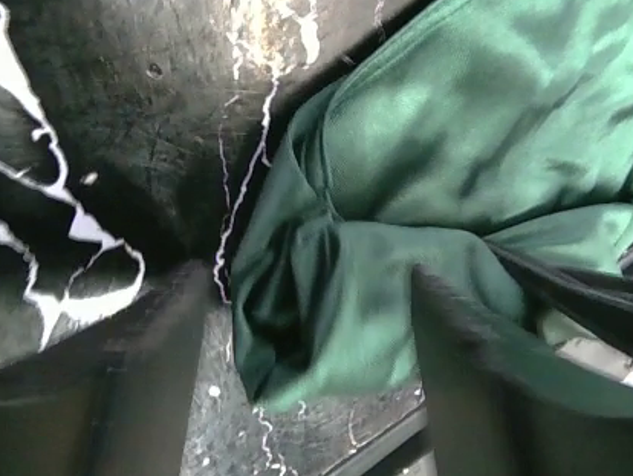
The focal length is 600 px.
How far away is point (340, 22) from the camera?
14.3 centimetres

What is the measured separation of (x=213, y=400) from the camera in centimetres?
18.3

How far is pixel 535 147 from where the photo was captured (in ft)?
0.728

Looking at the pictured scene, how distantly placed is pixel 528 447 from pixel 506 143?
0.153 m

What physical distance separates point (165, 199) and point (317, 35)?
5.3cm

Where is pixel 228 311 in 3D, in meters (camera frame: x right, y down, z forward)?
(-0.025, 0.020, 0.169)

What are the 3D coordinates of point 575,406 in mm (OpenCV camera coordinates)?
(27, 18, 63)

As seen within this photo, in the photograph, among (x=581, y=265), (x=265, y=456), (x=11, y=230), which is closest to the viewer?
(x=11, y=230)

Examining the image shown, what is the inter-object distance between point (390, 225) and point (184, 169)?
72mm

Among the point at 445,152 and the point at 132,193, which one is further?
the point at 445,152

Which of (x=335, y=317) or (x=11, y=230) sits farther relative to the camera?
(x=335, y=317)

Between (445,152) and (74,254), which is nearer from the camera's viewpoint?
(74,254)

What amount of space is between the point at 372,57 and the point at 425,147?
42mm

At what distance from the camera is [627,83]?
0.242 m

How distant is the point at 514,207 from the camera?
0.229 metres

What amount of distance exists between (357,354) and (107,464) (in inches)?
3.84

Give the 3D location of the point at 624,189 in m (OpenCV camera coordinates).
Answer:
(0.147, -0.024, 0.282)

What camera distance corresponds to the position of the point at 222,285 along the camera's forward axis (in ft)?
0.532

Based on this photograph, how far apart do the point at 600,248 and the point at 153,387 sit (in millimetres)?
210

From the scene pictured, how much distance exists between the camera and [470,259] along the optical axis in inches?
7.84

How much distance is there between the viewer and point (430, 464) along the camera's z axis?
0.309 metres

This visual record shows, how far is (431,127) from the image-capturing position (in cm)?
18.0

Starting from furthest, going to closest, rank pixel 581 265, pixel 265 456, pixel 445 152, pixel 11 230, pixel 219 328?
1. pixel 581 265
2. pixel 265 456
3. pixel 445 152
4. pixel 219 328
5. pixel 11 230
